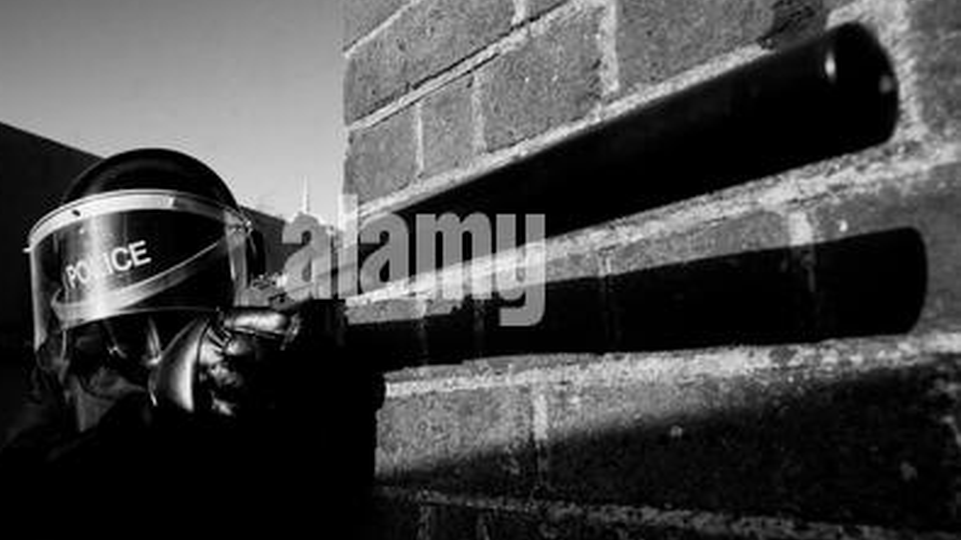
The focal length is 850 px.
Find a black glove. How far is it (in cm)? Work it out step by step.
Location: (225, 363)
Edge pixels: (152, 400), (298, 327)
Size in the image = sqrt((298 - 152)**2 + (400 - 327)**2) = 163 px
Physical size ~ 17.8 cm
Distance from the camera = focal length * physical size / size in the image = 850 * 17.8 / 163 = 92.8 cm
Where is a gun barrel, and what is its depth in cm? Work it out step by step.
Location: (694, 142)
Edge pixels: (358, 249), (894, 79)
Size in the image = sqrt((894 - 358)**2 + (249 - 79)**2) = 562 px
Physical size ~ 27.0 cm
Distance from the camera = focal length * physical size / size in the image = 850 * 27.0 / 562 = 40.8 cm
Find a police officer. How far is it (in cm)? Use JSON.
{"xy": [169, 424], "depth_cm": 104.0}
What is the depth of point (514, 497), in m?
0.663
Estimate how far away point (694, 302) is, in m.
0.565
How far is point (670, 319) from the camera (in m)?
0.577
